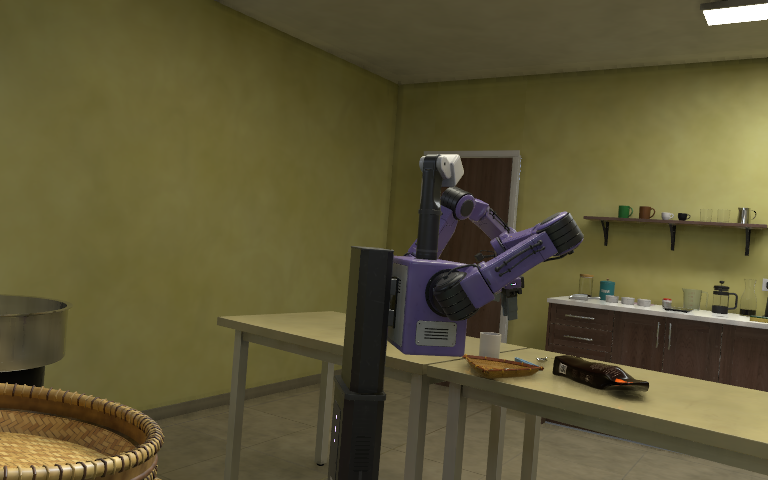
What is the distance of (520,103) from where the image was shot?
5493mm

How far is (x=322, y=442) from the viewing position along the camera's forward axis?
348.8 centimetres

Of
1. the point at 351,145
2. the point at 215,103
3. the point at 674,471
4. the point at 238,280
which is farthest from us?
the point at 351,145

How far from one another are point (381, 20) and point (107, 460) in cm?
399.0

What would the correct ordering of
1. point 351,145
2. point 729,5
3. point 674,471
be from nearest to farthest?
1. point 729,5
2. point 674,471
3. point 351,145

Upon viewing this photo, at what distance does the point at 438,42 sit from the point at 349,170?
4.512ft

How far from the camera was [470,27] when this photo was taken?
4.383 m

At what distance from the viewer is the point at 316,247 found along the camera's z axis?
529.6 cm

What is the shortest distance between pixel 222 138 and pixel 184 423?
73.10 inches

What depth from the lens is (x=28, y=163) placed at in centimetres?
331.5

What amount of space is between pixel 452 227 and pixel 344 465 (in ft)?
2.622

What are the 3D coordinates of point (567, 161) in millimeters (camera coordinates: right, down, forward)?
(1476, -632, 5255)

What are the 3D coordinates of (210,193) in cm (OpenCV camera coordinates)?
(-115.0, -30.8, 432.8)

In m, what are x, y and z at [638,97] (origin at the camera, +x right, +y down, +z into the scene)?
(1.939, -1.086, 4.976)

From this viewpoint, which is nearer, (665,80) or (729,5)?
(729,5)

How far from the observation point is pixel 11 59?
3211 millimetres

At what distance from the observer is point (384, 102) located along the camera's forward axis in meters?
5.980

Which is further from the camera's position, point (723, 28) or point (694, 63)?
point (694, 63)

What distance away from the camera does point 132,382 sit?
3919 millimetres

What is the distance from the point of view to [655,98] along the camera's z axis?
16.107ft

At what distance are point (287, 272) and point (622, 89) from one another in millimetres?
2944

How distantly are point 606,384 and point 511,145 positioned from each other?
372.5cm
